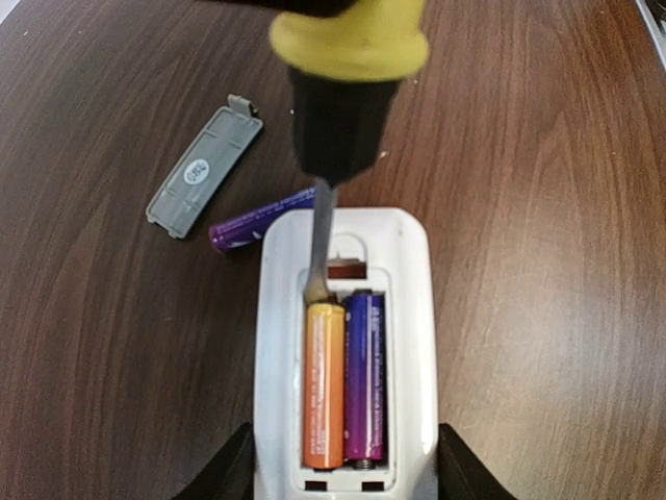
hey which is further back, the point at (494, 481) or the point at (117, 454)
The point at (117, 454).

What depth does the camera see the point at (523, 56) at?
13.3 cm.

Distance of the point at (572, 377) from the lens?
9.8 cm.

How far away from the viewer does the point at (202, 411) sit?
10.6 cm.

